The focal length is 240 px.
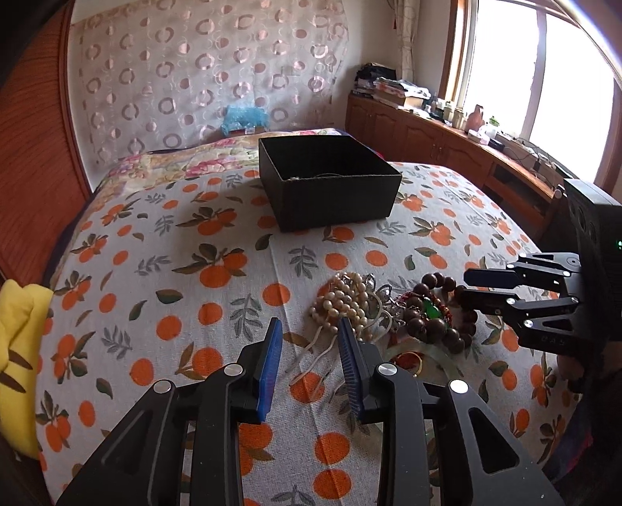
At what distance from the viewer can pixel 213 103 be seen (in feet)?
4.875

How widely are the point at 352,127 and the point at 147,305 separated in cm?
230.8

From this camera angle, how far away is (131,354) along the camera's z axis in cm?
12.9

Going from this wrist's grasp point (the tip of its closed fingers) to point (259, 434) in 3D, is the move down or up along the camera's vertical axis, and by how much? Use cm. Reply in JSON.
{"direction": "down", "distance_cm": 6.3}

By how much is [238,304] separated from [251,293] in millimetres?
13

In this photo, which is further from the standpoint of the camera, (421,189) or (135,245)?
(421,189)

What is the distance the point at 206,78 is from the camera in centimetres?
129.9

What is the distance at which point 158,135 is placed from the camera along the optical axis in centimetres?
143.4

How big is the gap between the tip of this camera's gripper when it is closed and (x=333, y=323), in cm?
3.4

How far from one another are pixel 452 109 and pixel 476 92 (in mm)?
363

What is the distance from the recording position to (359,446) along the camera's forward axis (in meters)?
0.109

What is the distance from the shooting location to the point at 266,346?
97mm

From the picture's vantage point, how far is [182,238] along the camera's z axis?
0.213 metres

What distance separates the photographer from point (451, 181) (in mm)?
374

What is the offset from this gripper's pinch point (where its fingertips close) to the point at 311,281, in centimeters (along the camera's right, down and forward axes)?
(0.1, -2.2, 6.0)

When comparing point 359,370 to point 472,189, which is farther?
point 472,189

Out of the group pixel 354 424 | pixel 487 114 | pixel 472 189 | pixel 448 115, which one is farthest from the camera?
pixel 448 115

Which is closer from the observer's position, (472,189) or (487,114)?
(472,189)

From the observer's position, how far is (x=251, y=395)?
0.224ft

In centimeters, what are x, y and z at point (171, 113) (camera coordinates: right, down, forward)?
(-109.4, -119.0, 136.4)

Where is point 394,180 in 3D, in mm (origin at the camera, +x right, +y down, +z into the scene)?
(85, -86, 220)

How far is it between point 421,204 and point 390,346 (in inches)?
8.61

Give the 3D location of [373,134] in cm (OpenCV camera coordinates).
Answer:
(52.7, -109.4, 175.5)

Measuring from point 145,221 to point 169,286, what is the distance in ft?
0.384

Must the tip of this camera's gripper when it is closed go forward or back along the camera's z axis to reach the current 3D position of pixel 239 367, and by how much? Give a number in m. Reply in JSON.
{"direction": "back", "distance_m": 0.051}

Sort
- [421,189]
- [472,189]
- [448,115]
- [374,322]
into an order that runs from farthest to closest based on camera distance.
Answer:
[448,115] > [472,189] > [421,189] > [374,322]

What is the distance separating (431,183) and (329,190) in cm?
24.9
